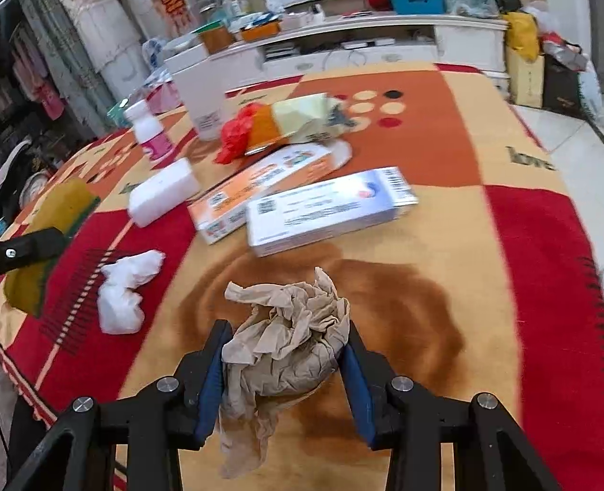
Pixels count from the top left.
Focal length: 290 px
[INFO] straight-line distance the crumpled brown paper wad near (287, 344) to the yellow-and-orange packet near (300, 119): 22cm
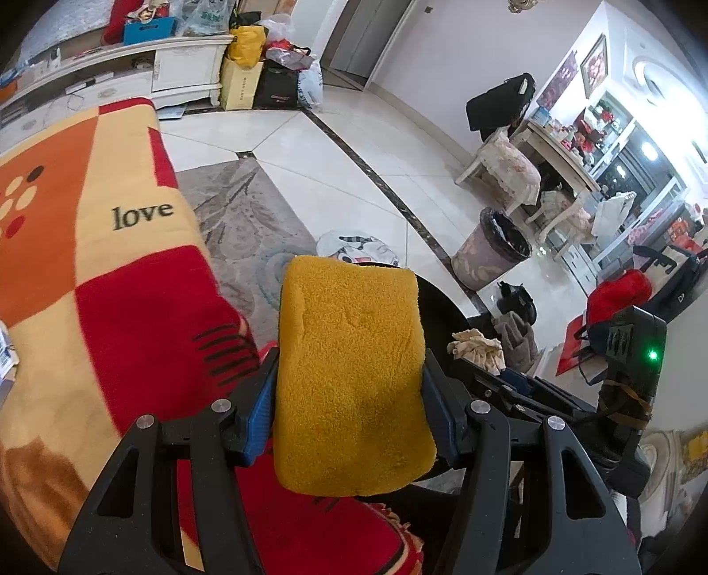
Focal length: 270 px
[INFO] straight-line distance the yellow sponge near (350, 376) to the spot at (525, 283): 178cm
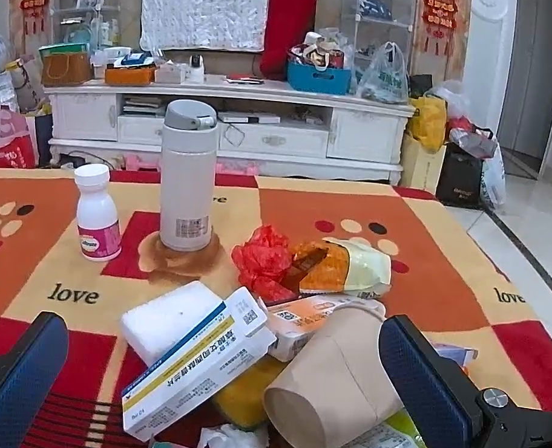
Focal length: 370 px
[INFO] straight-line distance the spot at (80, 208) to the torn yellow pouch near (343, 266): 29cm
